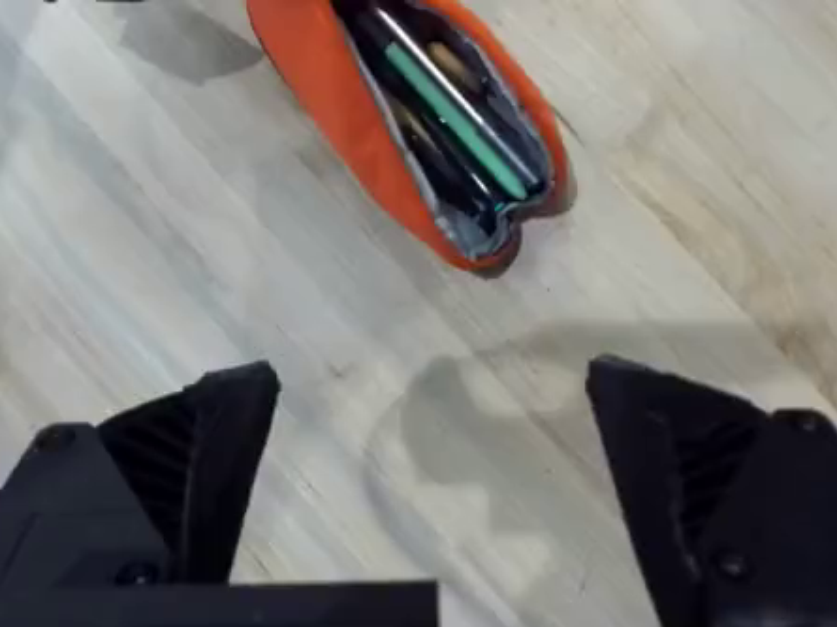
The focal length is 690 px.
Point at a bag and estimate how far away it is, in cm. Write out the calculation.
Pixel: (442, 134)
Edge pixels: (344, 160), (491, 37)
Span in the image = √((491 − 344)² + (160 − 37)²) = 192 px
True span ≈ 10.3 cm
Distance = focal length × true span ÷ span in the image = 690 × 10.3 ÷ 192 = 37.0 cm
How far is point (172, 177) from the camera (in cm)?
45.6
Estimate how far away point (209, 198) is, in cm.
45.2
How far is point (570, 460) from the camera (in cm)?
42.2
